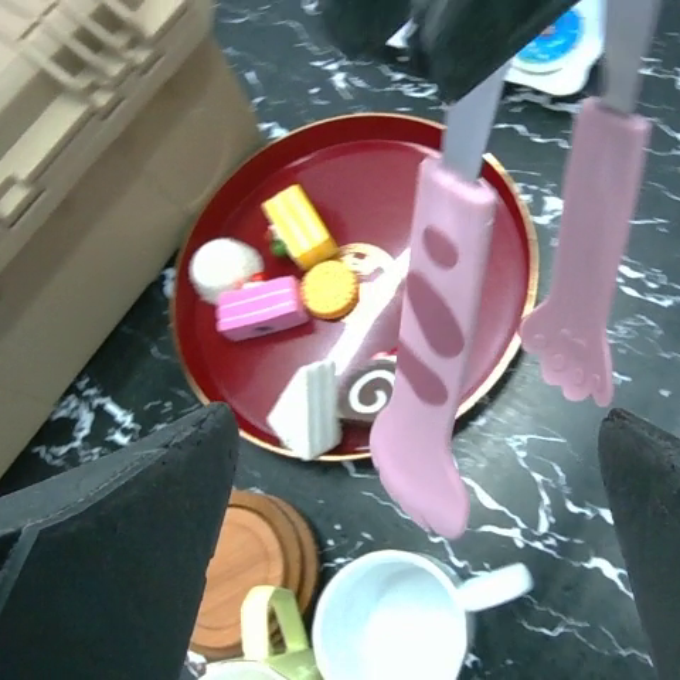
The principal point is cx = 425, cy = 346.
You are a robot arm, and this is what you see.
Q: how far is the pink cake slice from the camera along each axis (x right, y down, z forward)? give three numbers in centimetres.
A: (-13.1, -2.8, 48.3)
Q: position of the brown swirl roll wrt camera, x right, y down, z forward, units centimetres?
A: (-4.1, 3.1, 44.3)
